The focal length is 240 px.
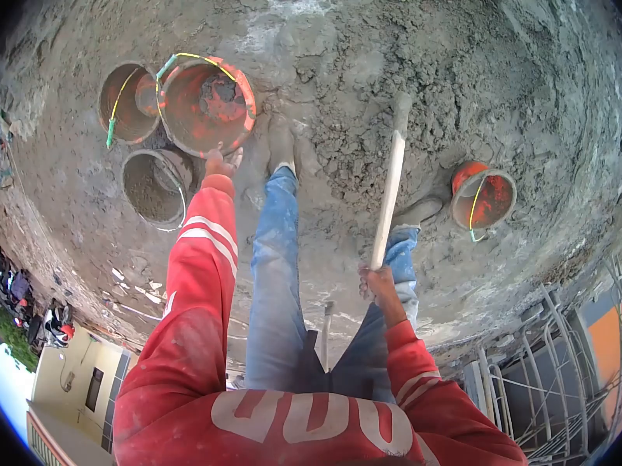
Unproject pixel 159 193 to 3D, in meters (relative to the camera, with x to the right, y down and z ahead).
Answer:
(-0.638, -0.160, 0.850)

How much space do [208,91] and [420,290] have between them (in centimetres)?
158.1

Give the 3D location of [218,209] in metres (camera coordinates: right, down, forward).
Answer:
(-0.165, -0.041, 0.403)

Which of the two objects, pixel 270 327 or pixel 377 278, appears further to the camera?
pixel 377 278

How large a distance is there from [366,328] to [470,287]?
1305mm

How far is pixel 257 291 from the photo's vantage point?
492 mm

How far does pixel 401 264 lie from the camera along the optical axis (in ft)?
2.542

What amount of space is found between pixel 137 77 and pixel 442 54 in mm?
1112

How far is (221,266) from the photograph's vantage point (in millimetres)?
331

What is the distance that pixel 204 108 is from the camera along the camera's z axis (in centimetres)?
69.0

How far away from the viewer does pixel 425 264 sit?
4.064ft

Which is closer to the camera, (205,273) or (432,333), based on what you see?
(205,273)

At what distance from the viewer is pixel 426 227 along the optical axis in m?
0.998

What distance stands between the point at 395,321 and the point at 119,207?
148.9 cm

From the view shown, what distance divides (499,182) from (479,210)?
6.47 inches

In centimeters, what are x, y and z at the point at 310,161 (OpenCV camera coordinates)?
(-0.4, -24.7, 80.6)

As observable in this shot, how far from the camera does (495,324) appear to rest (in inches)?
76.29

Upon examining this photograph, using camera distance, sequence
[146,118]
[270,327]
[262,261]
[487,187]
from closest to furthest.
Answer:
[270,327] < [262,261] < [146,118] < [487,187]

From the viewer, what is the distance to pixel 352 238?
111.7 cm

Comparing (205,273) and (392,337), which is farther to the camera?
(392,337)

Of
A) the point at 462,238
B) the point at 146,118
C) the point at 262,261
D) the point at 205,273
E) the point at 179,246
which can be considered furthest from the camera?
the point at 462,238

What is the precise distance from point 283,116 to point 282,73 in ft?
0.493

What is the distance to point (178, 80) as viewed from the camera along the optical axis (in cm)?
47.8
